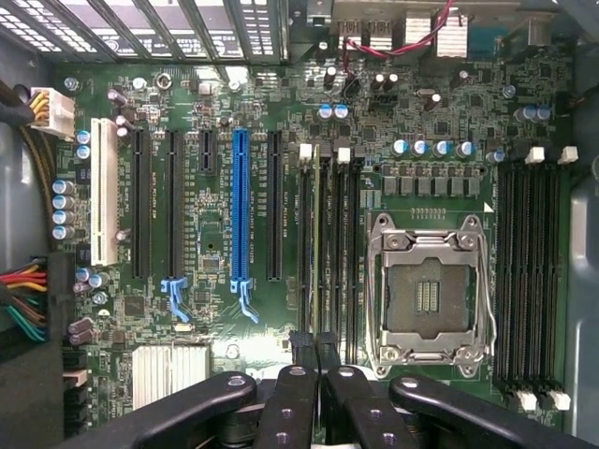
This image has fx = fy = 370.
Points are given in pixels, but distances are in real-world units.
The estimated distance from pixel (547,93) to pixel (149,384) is 31 cm.
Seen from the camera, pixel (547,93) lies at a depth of 23 cm.
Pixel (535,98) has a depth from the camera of 23 cm.
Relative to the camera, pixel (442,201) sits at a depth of 23 cm.
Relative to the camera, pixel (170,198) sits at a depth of 22 cm.
